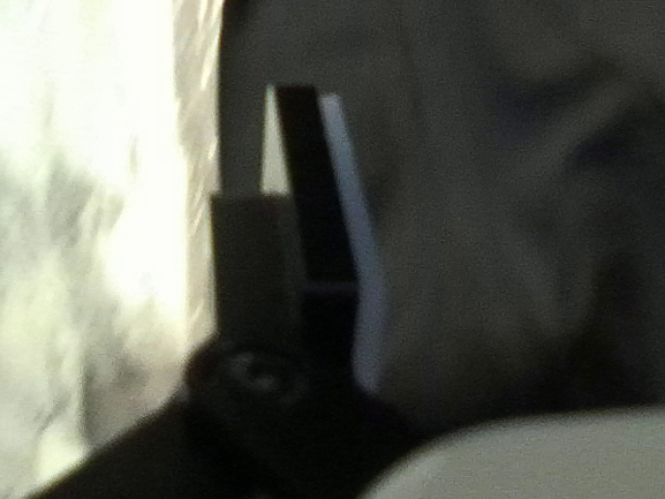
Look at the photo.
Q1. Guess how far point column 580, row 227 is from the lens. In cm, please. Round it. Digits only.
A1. 25

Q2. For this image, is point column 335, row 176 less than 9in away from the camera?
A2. Yes

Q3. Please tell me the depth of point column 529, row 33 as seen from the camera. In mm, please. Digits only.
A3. 229

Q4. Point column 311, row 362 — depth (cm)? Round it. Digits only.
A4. 11

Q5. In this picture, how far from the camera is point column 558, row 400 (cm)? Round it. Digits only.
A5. 27

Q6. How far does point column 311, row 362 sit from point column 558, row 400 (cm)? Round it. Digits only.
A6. 17

